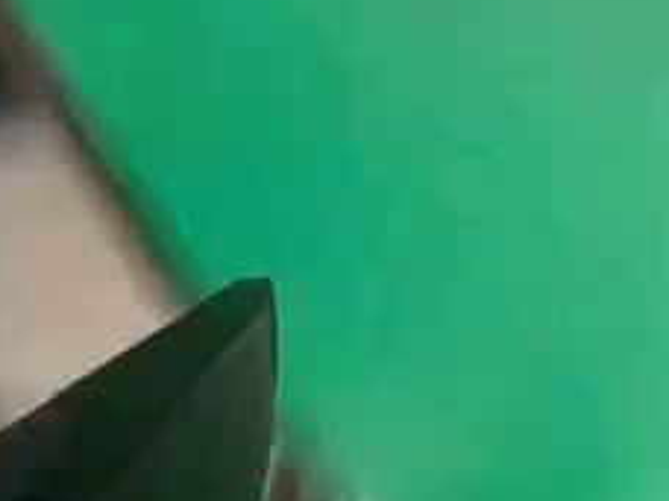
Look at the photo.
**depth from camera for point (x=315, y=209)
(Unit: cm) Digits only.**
27.8

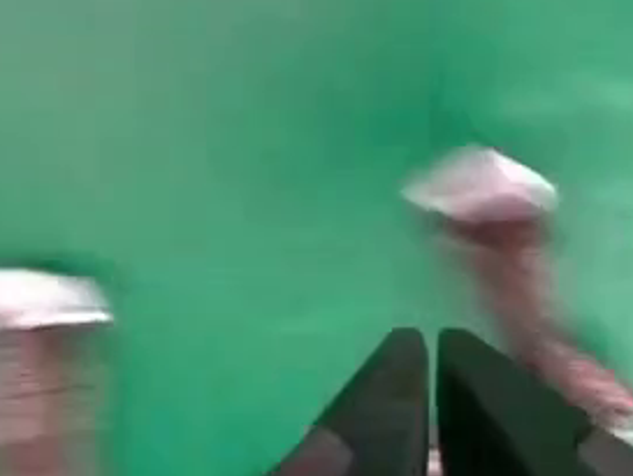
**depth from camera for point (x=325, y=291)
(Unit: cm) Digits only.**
17.4

